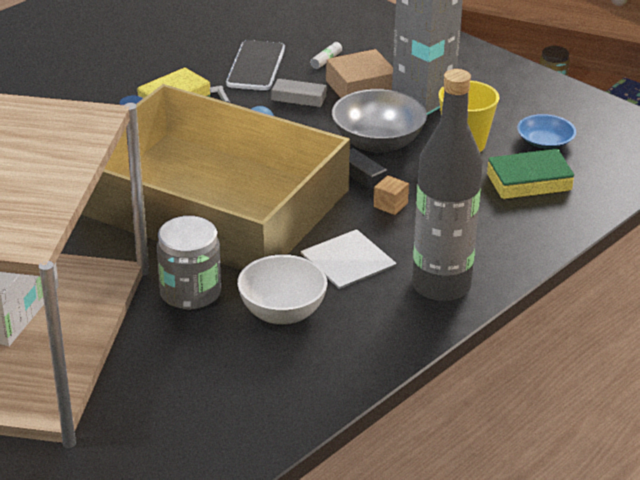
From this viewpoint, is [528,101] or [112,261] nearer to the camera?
[112,261]

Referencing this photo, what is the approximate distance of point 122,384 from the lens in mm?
1640

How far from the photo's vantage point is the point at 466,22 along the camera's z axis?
3.80 meters

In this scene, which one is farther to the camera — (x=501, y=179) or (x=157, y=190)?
(x=501, y=179)

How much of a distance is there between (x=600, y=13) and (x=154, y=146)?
168.2 cm

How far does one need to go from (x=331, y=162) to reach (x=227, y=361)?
0.35 metres

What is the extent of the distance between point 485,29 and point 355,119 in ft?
5.84

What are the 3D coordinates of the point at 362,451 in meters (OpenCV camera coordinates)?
(0.078, 0.389, 2.598)

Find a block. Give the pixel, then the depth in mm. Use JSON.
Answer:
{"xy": [365, 169], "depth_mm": 1968}

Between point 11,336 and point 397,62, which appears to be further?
point 397,62

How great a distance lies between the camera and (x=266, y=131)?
1.98 meters

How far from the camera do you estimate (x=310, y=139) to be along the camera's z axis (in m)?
1.95

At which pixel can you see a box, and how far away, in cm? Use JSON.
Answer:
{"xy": [359, 73], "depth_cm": 215.8}

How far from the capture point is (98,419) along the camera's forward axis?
1.59 meters

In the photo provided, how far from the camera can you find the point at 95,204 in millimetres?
1891

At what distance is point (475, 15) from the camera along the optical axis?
3.78m

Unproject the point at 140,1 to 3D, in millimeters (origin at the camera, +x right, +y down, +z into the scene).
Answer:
(-309, -411, 2433)

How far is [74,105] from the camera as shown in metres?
1.67

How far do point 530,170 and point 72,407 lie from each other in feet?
2.44
